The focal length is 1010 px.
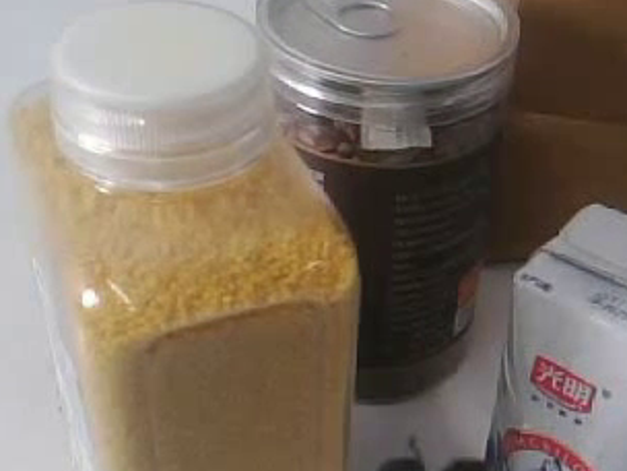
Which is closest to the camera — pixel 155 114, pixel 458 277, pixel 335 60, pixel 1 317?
pixel 155 114

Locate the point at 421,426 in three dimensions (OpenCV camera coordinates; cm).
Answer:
(3.5, 6.1, 32.1)

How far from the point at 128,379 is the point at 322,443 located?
5.1 centimetres

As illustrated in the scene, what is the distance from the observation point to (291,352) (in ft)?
0.624

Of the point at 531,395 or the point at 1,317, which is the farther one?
the point at 1,317

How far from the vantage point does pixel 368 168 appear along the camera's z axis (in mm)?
272

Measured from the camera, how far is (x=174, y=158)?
18.0 centimetres

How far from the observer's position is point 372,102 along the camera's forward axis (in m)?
0.262

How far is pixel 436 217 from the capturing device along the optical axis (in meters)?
0.287

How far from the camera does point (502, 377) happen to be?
24.7 cm

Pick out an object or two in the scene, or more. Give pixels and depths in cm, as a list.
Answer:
- yellow-grain bottle (188, 350): 17.9 cm

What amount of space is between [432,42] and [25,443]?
168 millimetres

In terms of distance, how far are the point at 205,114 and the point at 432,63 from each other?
0.349ft

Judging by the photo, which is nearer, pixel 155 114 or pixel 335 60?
pixel 155 114

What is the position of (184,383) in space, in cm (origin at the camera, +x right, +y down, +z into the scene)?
(-2.3, 2.6, 18.4)

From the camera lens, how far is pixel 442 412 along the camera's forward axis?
1.070ft

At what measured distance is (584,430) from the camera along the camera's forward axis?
229 millimetres

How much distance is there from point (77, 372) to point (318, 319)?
4.3 cm
